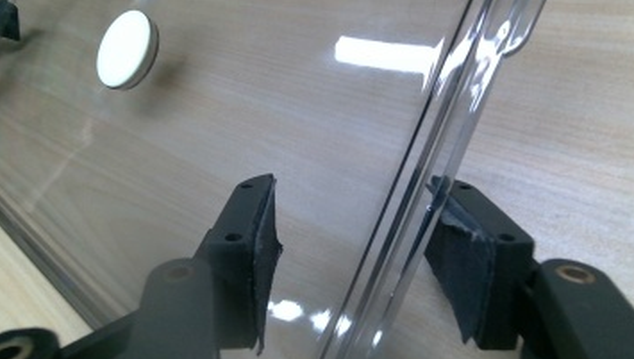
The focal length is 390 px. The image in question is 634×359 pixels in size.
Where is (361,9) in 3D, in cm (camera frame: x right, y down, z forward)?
(1.8, -6.7, 15.3)

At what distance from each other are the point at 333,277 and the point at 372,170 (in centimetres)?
3.4

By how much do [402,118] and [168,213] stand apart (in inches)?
3.99

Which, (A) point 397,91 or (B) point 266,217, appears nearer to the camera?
(B) point 266,217

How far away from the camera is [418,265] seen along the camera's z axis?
91mm

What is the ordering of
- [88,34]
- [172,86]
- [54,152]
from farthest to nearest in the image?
[88,34], [54,152], [172,86]

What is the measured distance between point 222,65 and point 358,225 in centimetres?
10.8

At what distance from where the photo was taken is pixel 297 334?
11.3 cm

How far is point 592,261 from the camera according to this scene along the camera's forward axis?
0.093m

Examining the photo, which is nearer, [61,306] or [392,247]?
[392,247]

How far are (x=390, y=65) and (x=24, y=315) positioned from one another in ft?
0.625

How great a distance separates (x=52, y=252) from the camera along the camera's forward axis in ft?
0.610

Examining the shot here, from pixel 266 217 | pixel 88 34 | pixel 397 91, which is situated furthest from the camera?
pixel 88 34

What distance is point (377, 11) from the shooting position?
14.9cm

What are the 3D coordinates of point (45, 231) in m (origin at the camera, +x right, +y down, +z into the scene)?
(-0.137, 0.026, 0.194)

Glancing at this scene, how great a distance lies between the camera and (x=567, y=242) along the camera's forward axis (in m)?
0.097

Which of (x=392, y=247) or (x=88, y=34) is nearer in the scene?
(x=392, y=247)

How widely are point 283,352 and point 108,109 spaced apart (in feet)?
0.530

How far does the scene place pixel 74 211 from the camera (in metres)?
0.189

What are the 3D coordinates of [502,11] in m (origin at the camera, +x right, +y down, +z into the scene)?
(0.052, -0.047, 0.109)

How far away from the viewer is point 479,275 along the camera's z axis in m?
0.070

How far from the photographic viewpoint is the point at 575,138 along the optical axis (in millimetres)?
105

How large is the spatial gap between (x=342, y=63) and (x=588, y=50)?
0.258 feet
